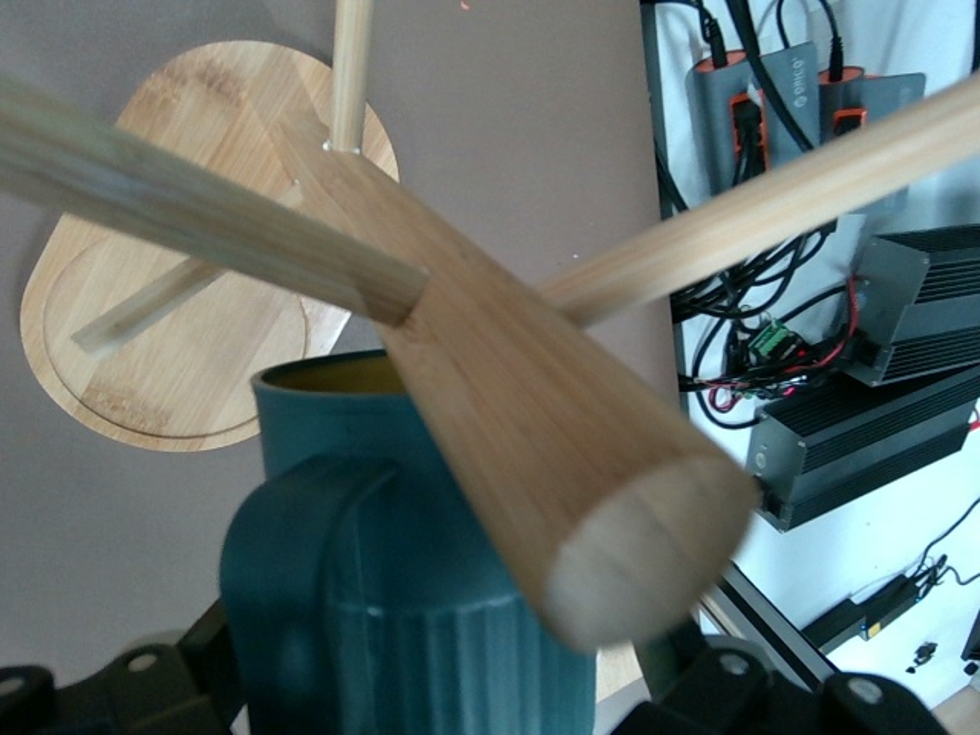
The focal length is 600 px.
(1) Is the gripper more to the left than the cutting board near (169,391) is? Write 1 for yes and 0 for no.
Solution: 0
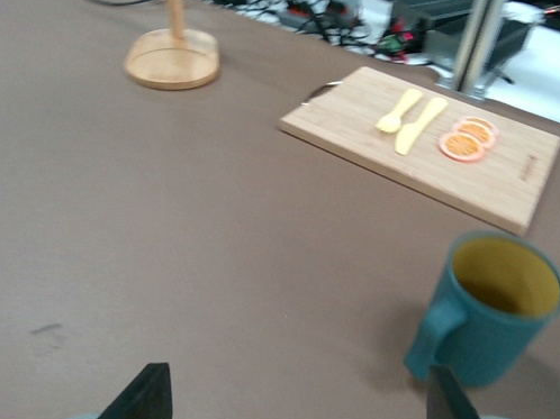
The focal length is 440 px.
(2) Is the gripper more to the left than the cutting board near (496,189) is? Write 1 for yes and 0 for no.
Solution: 1
